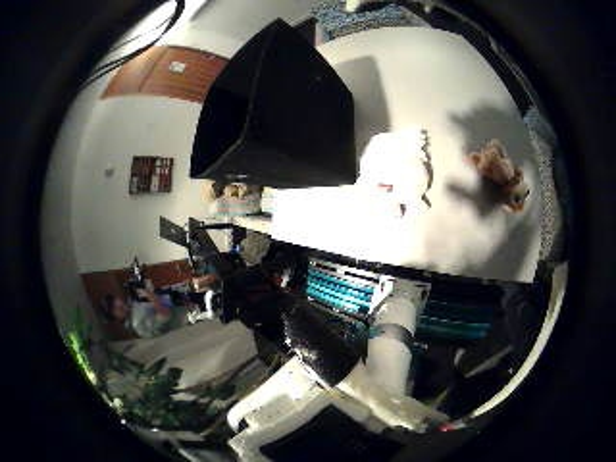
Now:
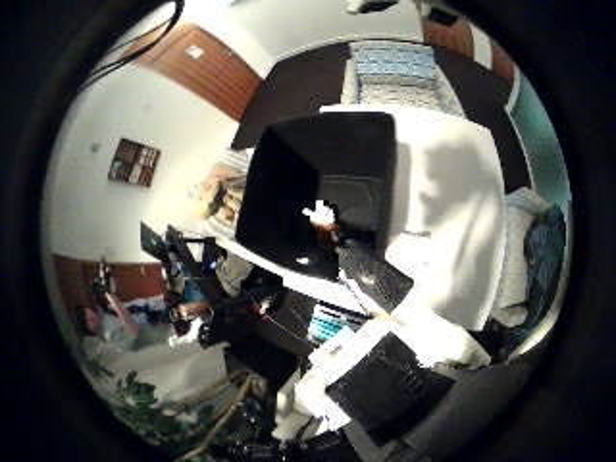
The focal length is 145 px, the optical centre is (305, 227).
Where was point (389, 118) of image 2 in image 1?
[280, 22]
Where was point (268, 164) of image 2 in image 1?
[218, 112]
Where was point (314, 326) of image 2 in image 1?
[308, 284]
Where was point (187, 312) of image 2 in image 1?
[199, 285]
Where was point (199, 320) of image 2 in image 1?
[210, 291]
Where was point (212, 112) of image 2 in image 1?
hidden
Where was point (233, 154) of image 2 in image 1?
hidden
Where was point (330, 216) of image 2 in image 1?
hidden
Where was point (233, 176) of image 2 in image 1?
hidden
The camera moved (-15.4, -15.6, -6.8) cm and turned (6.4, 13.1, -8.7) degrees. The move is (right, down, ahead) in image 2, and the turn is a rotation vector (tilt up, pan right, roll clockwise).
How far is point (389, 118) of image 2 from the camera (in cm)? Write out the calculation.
Match in image 1: (280, 22)
Lens distortion: too large to triangulate
Estimated depth ≈ 18.5 cm
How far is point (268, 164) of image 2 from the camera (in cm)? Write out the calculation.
Match in image 1: (218, 112)
Lens distortion: too large to triangulate
Estimated depth ≈ 32.8 cm
